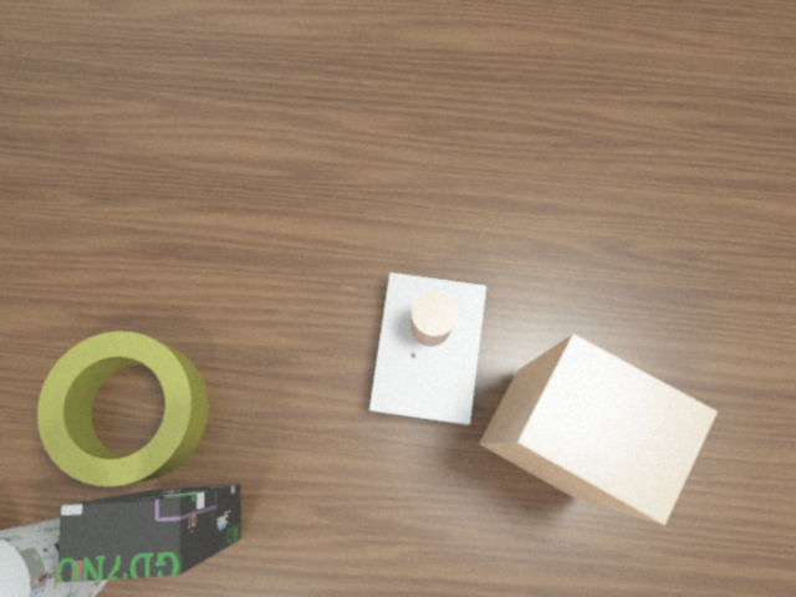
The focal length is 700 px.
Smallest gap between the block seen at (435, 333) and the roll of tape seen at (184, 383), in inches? 5
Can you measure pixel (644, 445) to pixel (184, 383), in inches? 13
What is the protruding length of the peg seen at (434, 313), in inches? 2
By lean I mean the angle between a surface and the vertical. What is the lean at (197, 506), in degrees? 0
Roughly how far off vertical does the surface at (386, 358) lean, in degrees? 90
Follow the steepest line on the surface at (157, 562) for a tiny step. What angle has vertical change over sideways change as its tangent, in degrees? 0
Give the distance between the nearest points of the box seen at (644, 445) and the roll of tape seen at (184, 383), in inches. 9
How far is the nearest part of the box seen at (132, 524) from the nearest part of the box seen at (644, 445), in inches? 8
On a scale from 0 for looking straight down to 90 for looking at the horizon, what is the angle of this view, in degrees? 12
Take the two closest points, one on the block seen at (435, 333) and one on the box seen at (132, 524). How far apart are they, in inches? 5
